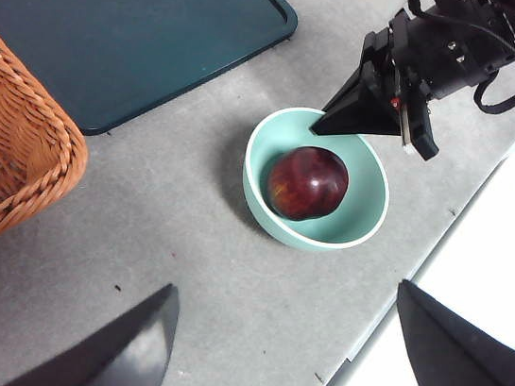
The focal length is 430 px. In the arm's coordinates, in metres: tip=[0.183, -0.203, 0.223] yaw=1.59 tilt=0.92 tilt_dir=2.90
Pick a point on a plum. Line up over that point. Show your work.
Plum: at (306, 182)
Where the gripper would land: (196, 378)
Offset right in the image ~ 0.059 m
Offset up in the image ~ 0.130 m
Image right, in the arm's axes = (cos(yaw), sin(yaw)) = (cos(1.59), sin(1.59)) = (-0.019, 1.000)
Image up, in the arm's axes = (-sin(yaw), cos(yaw)) = (-1.000, -0.019)
Move = offset right * image right + offset up * image up = 0.059 * (-0.019, 1.000) + 0.130 * (-1.000, -0.019) = (-0.131, 0.057) m
Target = tip + move = (0.183, -0.203) + (-0.131, 0.057) = (0.052, -0.146) m
Distance to move = sqrt((-0.131)**2 + 0.057**2) = 0.143 m
Lined up before moving (within 0.02 m)? 0.143 >= 0.02, so no
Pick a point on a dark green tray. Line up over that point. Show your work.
Dark green tray: at (122, 30)
Where the gripper would land: (196, 378)
Offset right in the image ~ -0.097 m
Offset up in the image ~ 0.275 m
Image right, in the arm's axes = (cos(yaw), sin(yaw)) = (cos(1.59), sin(1.59)) = (-0.019, 1.000)
Image up, in the arm's axes = (-sin(yaw), cos(yaw)) = (-1.000, -0.019)
Move = offset right * image right + offset up * image up = -0.097 * (-0.019, 1.000) + 0.275 * (-1.000, -0.019) = (-0.273, -0.102) m
Target = tip + move = (0.183, -0.203) + (-0.273, -0.102) = (-0.090, -0.305) m
Distance to move = sqrt((-0.273)**2 + (-0.102)**2) = 0.291 m
Lined up before moving (within 0.02 m)? 0.291 >= 0.02, so no
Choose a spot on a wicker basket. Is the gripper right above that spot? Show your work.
Wicker basket: at (19, 142)
Where the gripper would land: (196, 378)
Offset right in the image ~ -0.136 m
Offset up in the image ~ 0.135 m
Image right, in the arm's axes = (cos(yaw), sin(yaw)) = (cos(1.59), sin(1.59)) = (-0.019, 1.000)
Image up, in the arm's axes = (-sin(yaw), cos(yaw)) = (-1.000, -0.019)
Move = offset right * image right + offset up * image up = -0.136 * (-0.019, 1.000) + 0.135 * (-1.000, -0.019) = (-0.132, -0.139) m
Target = tip + move = (0.183, -0.203) + (-0.132, -0.139) = (0.051, -0.342) m
Distance to move = sqrt((-0.132)**2 + (-0.139)**2) = 0.192 m
Lined up (within 0.02 m)? 0.192 >= 0.02, so no
